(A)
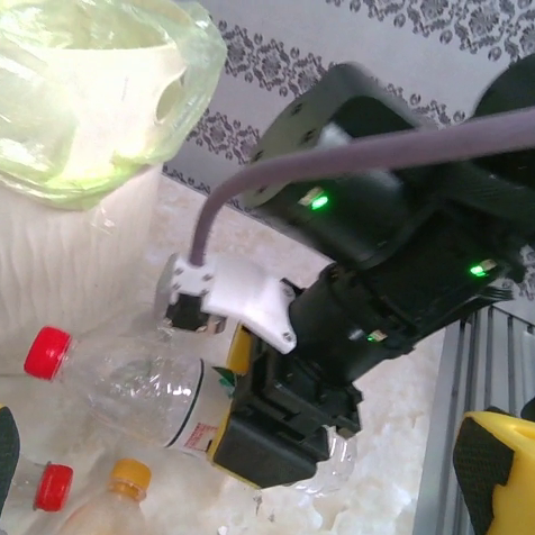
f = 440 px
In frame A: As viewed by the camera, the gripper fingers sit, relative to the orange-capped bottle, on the right.
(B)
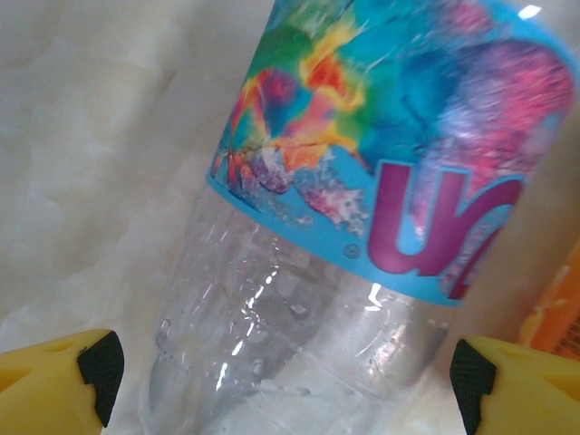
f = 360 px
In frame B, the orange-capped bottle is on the right.
